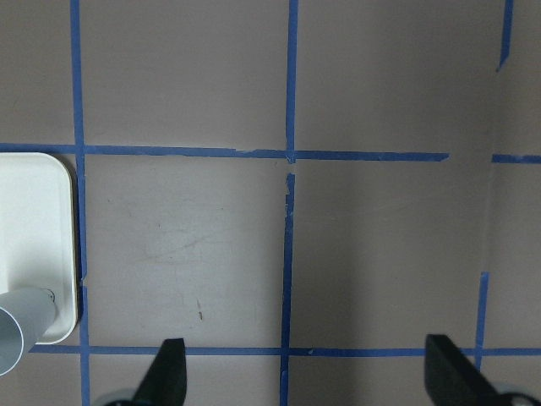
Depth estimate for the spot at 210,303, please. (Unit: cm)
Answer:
46.8 centimeters
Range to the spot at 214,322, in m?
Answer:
0.470 meters
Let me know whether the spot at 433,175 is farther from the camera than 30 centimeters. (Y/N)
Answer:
Y
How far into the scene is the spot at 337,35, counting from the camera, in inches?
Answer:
17.2 inches
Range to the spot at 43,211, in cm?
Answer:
44.5 centimeters
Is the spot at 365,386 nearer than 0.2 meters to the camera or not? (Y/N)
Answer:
N
